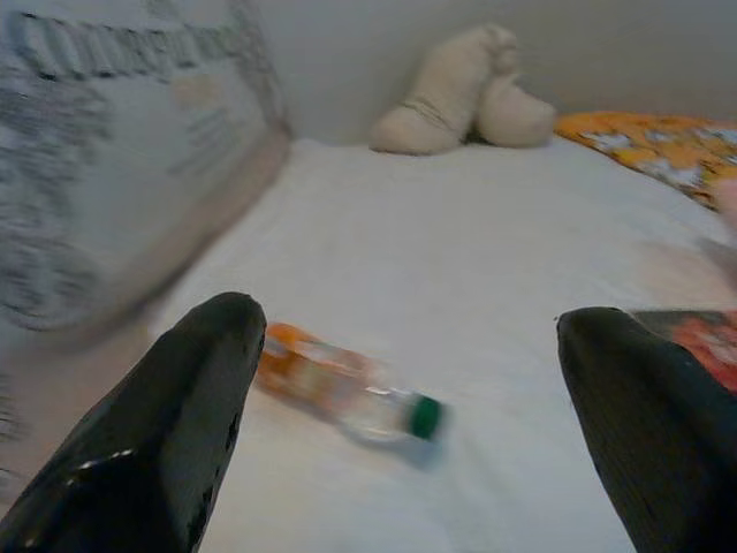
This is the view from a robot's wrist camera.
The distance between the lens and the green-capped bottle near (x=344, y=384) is 37.9 cm.
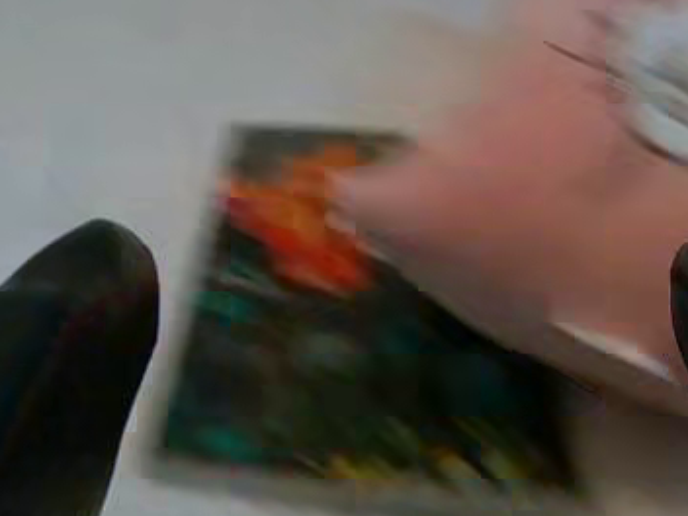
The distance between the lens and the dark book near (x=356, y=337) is 29.8 cm.
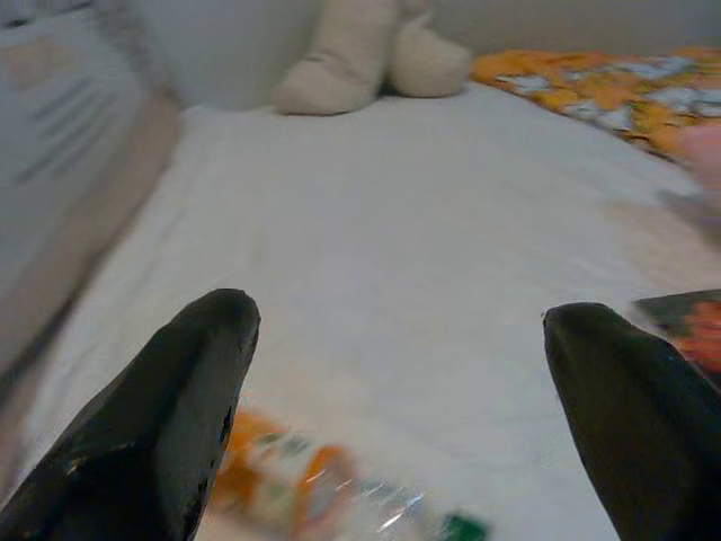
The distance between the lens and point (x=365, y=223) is 56.7 cm.
